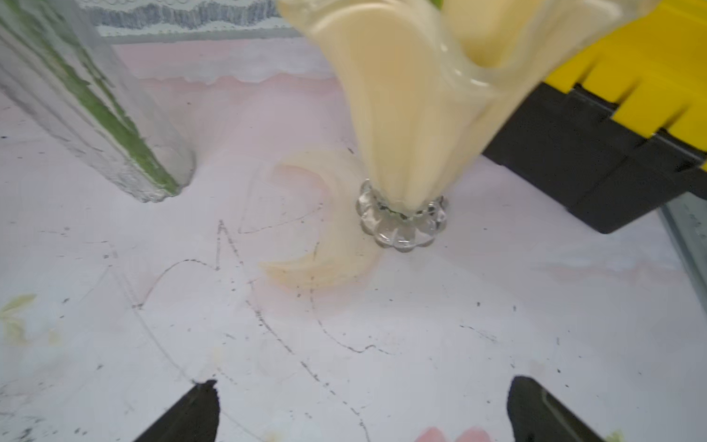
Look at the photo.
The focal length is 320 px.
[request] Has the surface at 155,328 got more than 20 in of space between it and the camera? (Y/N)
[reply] N
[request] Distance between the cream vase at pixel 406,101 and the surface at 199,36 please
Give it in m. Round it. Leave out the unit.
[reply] 0.45
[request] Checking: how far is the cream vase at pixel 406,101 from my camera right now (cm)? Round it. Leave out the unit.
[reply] 14
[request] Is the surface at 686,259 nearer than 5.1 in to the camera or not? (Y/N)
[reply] N
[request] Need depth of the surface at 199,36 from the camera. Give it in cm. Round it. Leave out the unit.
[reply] 46
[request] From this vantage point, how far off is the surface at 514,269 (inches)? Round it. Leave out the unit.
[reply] 12
